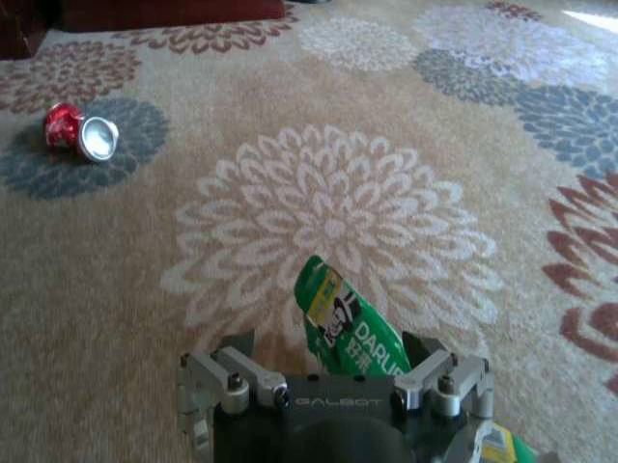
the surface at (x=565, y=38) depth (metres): 1.002
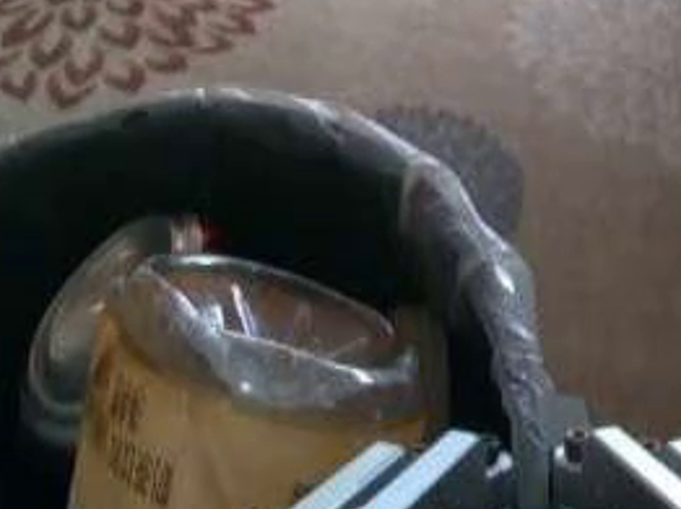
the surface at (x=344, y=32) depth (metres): 1.171
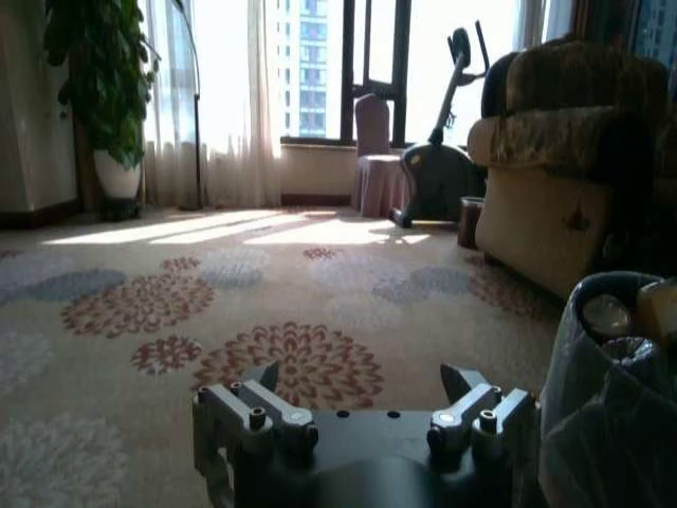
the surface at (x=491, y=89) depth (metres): 2.031
